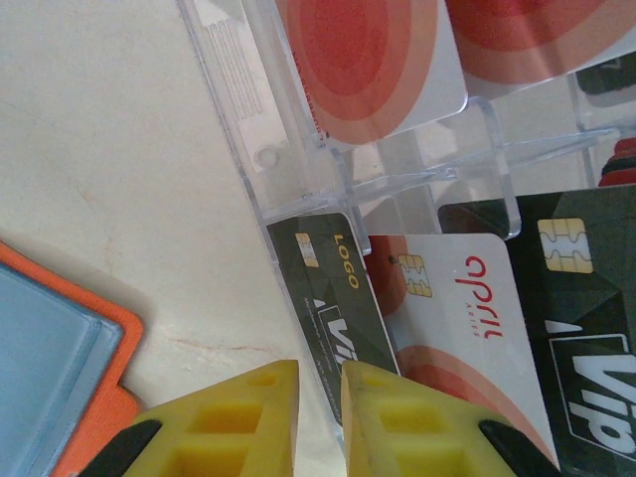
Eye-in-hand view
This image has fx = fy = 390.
Report the depth value at point (30, 418). I need it in inches. Tell me briefly. Its depth is about 5.9 inches.
What distance separates point (15, 441) from the camera? I need it in inches. Tell me briefly. Somewhere near 5.9 inches.
Which of the two, point (324, 407) or point (288, 119), is further from the camera? Tell me briefly. Point (324, 407), I'd say.
Could you figure out which of point (201, 143) and point (621, 274) is farther away? Tell me briefly. Point (201, 143) is further.
Point (621, 274) and point (65, 177): distance? I need it in inches. Tell me briefly. I get 6.4 inches.
